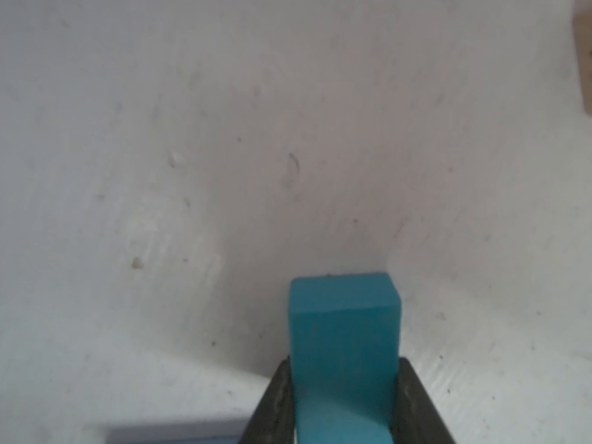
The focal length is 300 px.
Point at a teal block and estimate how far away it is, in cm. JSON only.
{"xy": [343, 309], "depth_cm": 7.3}
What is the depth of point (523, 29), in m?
0.07
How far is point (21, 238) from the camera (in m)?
0.07
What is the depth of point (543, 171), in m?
0.08
